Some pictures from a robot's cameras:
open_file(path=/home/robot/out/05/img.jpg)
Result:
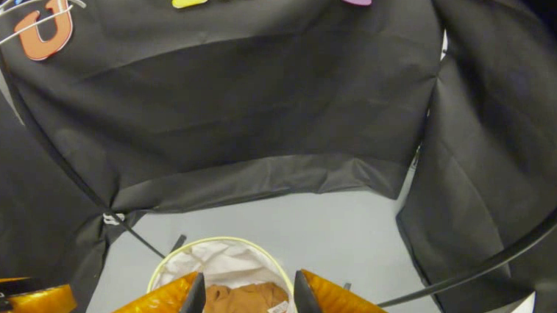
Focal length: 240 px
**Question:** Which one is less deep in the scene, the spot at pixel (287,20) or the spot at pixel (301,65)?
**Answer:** spot at pixel (287,20)

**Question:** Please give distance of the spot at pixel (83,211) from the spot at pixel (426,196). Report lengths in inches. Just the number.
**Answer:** 54.7

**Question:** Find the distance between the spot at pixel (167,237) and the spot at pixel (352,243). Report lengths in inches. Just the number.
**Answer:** 36.6

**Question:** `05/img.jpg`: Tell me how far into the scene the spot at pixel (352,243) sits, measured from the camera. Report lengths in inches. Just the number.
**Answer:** 40.3

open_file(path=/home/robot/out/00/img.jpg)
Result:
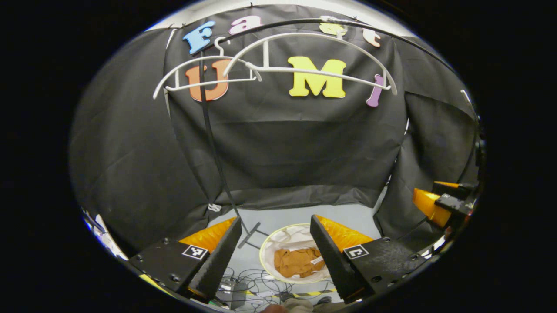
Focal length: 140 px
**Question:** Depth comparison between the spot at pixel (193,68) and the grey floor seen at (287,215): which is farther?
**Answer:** grey floor seen at (287,215)

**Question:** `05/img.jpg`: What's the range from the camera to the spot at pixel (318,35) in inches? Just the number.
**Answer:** 27.7

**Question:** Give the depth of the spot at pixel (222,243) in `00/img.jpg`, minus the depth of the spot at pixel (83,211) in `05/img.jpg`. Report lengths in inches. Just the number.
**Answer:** -21.7

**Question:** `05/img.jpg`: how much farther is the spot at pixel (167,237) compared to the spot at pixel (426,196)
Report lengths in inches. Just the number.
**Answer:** 7.3

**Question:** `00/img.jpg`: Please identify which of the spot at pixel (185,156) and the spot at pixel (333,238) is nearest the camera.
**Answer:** spot at pixel (333,238)

